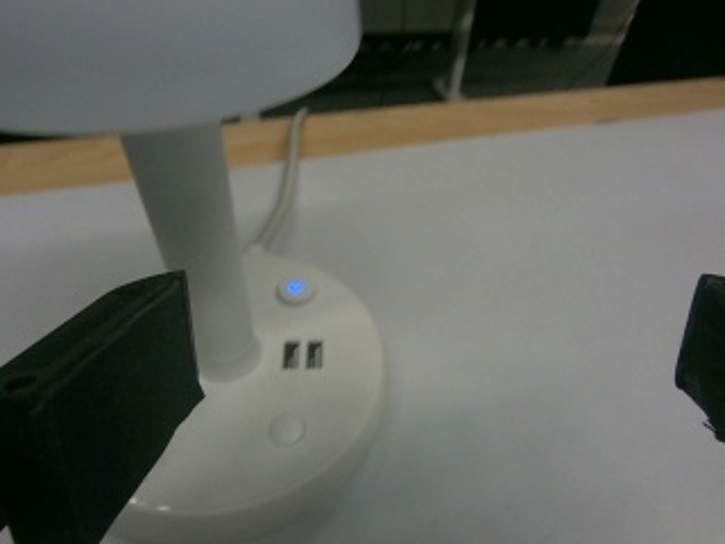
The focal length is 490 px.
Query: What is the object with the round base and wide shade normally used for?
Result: Giving light
Query: Ranking the spot at pixel (517, 73) and the spot at pixel (667, 370) by distance from the camera, which comes out farther?
Result: the spot at pixel (517, 73)
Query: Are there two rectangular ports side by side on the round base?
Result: Yes
Query: Of the two, the lit blue button at (295, 291) and the plain round button at (286, 429), which one is farther back?
Result: the lit blue button
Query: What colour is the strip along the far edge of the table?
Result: Light brown, like wood
Query: For this image, determine the depth of the straight white stem at (191, 243). Roughly is fine.
Result: 14 centimetres
Query: How far is the straight white stem at (191, 243) away from the plain round button at (286, 429)? Roughly is fine.
Result: 7 centimetres
